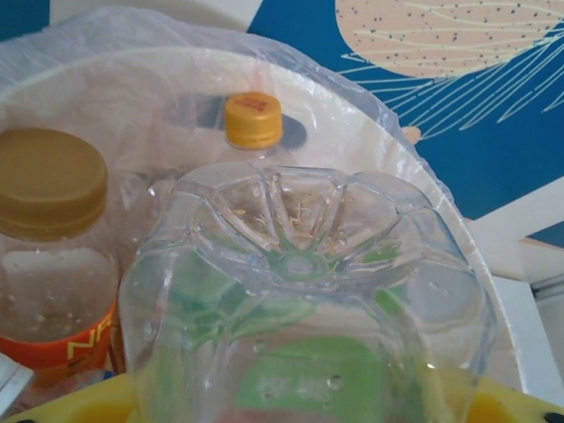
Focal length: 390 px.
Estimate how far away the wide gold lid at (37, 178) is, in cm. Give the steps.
Actual size ≈ 4.0 cm
Endpoints: (37, 128), (37, 240)
Size in pixels = 240 - 128 = 112 px
Distance = focal length × actual size / size in pixels = 390 × 4.0 / 112 = 13.9 cm
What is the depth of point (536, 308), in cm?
78.2
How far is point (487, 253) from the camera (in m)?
0.674
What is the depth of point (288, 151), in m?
0.249
